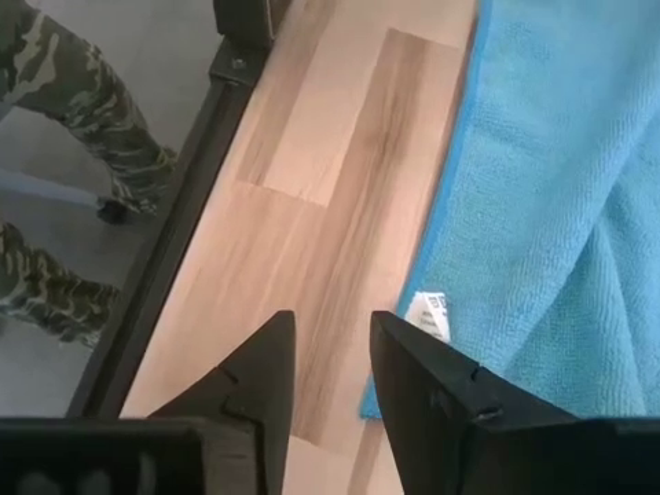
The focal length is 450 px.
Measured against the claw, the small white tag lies right.
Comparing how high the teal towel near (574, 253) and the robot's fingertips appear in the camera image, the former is higher.
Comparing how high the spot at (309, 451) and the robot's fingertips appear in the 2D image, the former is lower.
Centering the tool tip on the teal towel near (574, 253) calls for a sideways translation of 11.3 centimeters right.
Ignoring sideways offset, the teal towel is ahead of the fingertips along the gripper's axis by 8.7 centimeters.
